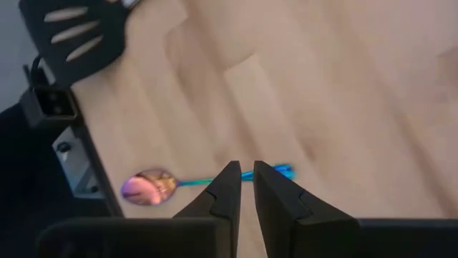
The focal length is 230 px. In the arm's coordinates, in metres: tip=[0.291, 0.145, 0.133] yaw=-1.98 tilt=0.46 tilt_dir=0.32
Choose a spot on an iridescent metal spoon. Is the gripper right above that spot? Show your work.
Iridescent metal spoon: pixel (150, 187)
Going straight down, the gripper lands at: (279, 144)
Offset right in the picture ~ -0.146 m
Offset up in the picture ~ -0.052 m
Picture right, in the arm's axes = (cos(yaw), sin(yaw)) = (cos(-1.98), sin(-1.98)) = (-0.398, -0.917)
Picture up, in the arm's axes = (-sin(yaw), cos(yaw)) = (0.917, -0.398)
Move = offset right * picture right + offset up * picture up = -0.146 * (-0.398, -0.917) + (-0.052) * (0.917, -0.398) = (0.010, 0.155) m
Goal = tip + move = (0.291, 0.145) + (0.010, 0.155) = (0.301, 0.300) m
Distance to move = sqrt(0.010**2 + 0.155**2) = 0.155 m
Lined up (within 0.02 m)? 0.155 >= 0.02, so no
